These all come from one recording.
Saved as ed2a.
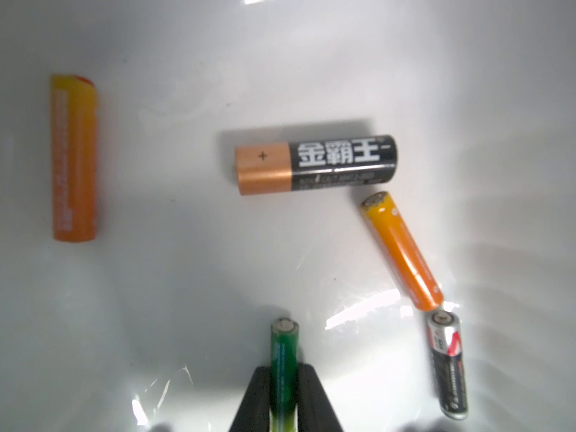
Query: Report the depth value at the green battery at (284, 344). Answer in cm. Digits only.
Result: 8.2
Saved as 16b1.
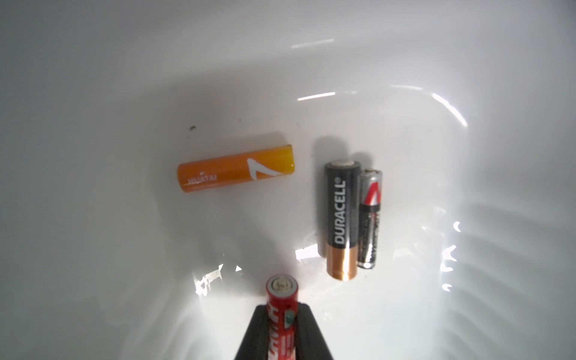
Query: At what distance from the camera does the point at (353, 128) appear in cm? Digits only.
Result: 7.7
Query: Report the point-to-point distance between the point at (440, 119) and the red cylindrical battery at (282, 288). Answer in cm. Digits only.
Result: 8.7
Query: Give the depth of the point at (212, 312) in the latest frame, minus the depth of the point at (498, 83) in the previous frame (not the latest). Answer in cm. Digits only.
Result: 2.5
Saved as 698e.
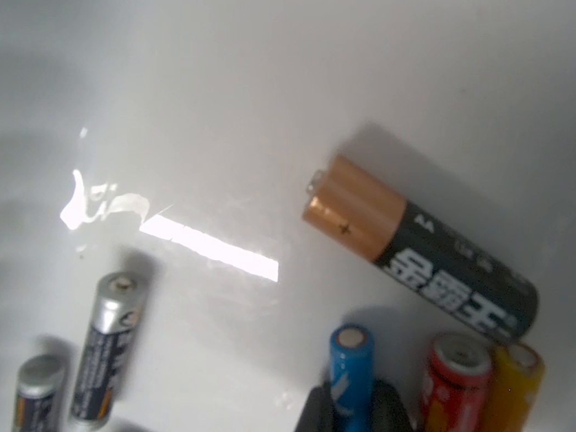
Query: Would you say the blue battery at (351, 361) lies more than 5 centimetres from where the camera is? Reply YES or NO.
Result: YES
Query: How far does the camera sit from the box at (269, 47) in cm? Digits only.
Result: 7.0
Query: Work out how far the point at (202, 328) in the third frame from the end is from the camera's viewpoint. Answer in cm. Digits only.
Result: 8.3
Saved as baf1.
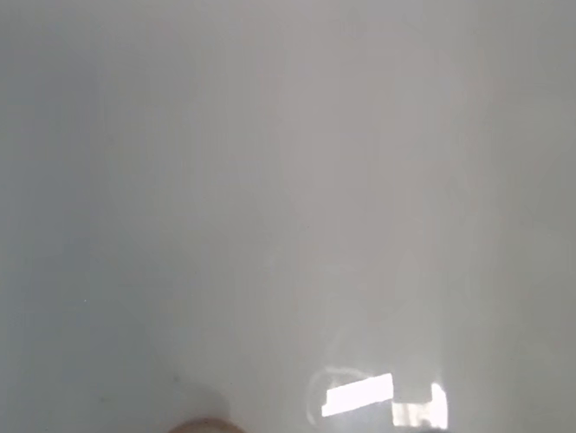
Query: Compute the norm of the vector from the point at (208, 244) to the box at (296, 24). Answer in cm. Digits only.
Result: 3.0
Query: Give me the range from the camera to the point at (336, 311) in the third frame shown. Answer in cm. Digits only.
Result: 9.1
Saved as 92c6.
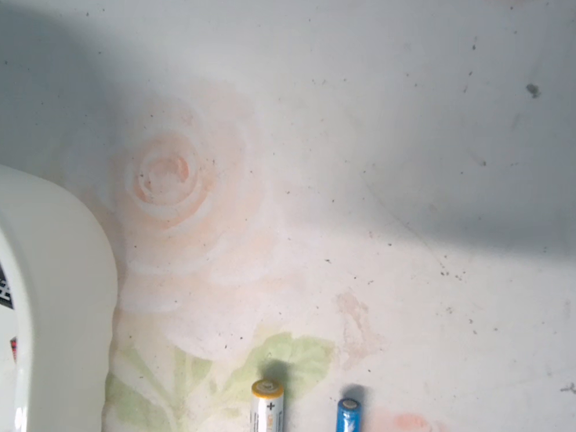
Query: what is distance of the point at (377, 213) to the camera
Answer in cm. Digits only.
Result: 16.0
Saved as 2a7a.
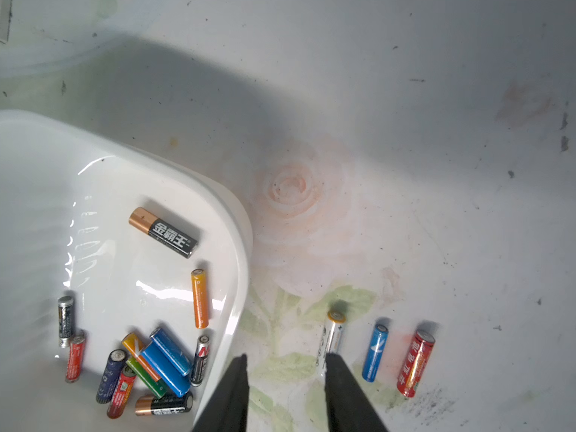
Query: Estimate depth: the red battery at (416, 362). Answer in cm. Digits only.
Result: 19.3
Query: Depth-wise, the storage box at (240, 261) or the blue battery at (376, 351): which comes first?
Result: storage box
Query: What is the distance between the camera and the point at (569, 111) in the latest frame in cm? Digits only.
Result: 16.4
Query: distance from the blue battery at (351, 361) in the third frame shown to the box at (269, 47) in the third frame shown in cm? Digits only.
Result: 6.3
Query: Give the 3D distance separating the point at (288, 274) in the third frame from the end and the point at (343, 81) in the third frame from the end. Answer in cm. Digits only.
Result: 2.7
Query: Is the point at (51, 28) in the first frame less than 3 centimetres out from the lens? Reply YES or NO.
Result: NO
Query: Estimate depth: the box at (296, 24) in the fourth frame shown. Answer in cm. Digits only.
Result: 7.7
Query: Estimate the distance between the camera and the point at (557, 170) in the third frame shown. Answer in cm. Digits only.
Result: 6.7
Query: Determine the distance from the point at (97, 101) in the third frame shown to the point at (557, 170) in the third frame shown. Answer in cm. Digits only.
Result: 9.6
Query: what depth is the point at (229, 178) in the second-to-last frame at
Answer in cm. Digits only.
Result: 16.9
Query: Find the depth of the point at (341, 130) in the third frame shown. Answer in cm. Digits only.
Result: 7.3
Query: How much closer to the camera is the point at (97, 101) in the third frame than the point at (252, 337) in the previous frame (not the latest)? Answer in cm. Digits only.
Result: 8.8
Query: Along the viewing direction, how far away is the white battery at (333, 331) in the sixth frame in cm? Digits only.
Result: 18.9
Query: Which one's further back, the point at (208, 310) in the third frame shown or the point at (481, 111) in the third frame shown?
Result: point at (208, 310) in the third frame shown
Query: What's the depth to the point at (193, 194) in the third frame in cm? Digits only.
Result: 8.6
